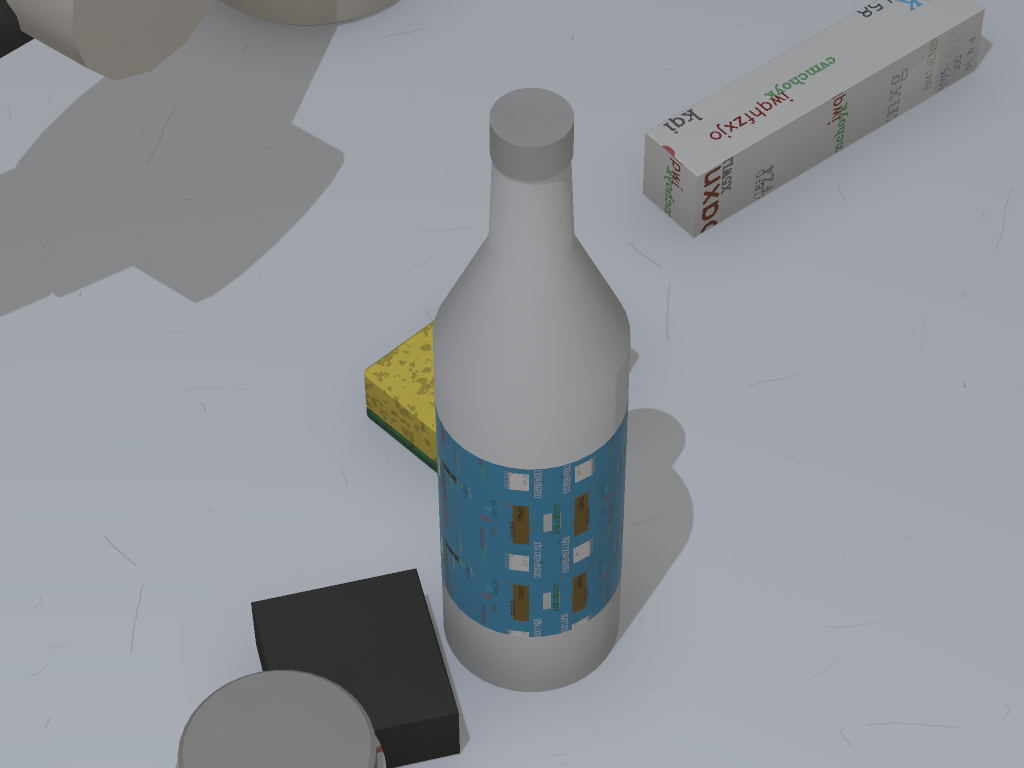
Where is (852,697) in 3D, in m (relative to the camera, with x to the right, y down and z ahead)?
(0.144, 0.132, 1.228)

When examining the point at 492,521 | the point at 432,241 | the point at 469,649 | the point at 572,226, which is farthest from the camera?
the point at 432,241

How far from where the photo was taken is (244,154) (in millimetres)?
1441

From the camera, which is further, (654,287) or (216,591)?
(654,287)

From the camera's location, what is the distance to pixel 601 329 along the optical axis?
109.1 centimetres

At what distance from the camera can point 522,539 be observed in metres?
1.15

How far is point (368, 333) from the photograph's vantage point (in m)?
1.36

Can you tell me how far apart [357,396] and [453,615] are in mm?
156

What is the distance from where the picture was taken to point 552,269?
1066 mm

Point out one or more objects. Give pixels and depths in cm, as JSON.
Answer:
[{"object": "bottle", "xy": [531, 422], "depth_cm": 109.6}]

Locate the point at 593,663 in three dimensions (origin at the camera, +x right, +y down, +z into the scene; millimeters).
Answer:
(35, 119, 1233)

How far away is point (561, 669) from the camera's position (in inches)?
48.11

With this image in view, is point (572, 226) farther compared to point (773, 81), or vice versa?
point (773, 81)

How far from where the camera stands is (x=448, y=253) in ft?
4.58

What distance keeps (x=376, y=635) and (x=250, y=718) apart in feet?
0.38

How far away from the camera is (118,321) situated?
4.491ft

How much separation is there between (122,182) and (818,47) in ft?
1.14

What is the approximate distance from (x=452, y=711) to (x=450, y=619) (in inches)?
2.11
